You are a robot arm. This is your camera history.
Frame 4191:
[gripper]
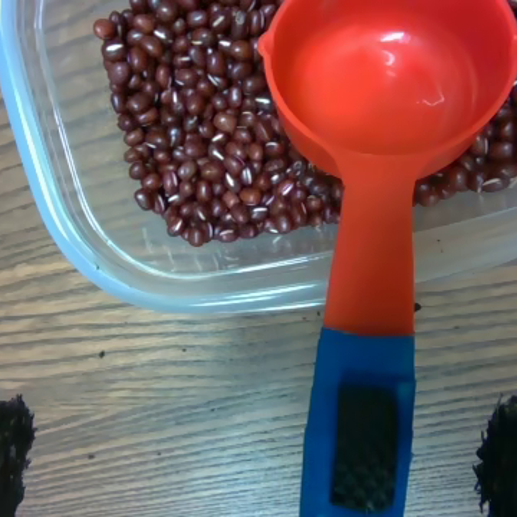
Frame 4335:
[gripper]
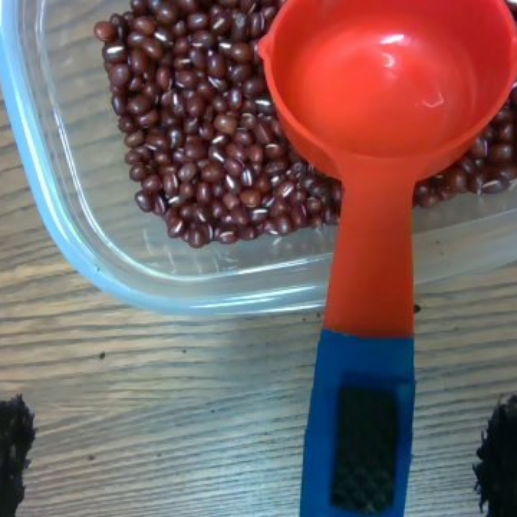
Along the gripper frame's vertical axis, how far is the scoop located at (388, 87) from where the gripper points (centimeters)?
up 6.0cm
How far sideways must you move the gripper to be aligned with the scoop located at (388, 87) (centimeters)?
right 3.7cm
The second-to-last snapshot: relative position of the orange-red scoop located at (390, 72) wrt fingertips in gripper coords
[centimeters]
right 3.8cm, up 6.3cm and forward 7.7cm
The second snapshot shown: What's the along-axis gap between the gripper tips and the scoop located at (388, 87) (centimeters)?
approximately 7.5cm
